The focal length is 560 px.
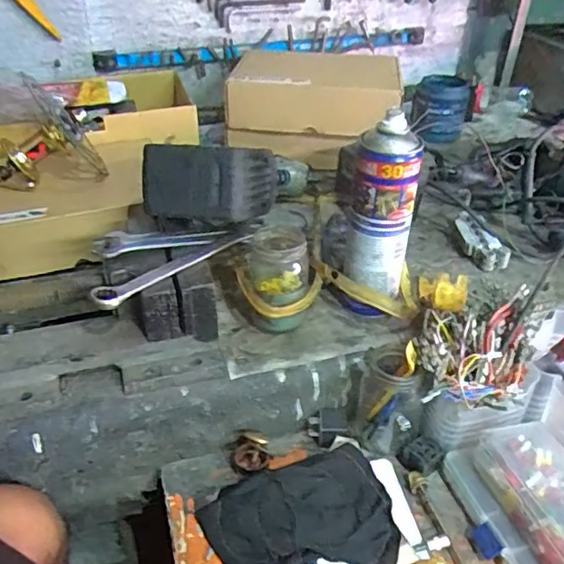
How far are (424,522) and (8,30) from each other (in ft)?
2.97

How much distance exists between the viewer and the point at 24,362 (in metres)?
0.52

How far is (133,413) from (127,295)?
0.12 m

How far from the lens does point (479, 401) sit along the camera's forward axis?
0.50 metres

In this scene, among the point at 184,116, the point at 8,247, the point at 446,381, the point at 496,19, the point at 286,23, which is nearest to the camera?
the point at 446,381

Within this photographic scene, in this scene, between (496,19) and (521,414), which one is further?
(496,19)

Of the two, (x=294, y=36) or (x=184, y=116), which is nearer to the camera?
(x=184, y=116)

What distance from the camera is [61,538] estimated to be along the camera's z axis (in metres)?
0.49

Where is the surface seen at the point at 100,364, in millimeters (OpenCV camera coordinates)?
(-175, 80, 540)

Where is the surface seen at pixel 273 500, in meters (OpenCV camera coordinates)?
(-0.008, 0.192, 0.491)

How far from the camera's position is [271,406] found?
0.57 m

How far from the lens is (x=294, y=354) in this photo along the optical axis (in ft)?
1.92

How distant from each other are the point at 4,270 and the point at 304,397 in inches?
15.17

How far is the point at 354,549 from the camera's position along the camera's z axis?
47.7 cm

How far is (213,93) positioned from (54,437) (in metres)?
0.76

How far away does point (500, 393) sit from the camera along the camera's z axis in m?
0.52

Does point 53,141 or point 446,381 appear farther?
point 53,141

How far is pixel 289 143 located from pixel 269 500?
607 mm

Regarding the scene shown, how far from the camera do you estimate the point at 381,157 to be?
524mm

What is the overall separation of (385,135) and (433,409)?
0.27 meters

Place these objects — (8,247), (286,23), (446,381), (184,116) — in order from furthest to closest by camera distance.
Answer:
(286,23)
(184,116)
(8,247)
(446,381)

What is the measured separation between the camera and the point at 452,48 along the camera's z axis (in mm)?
1190

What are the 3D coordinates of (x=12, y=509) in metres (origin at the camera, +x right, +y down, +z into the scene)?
(-0.216, 0.182, 0.447)
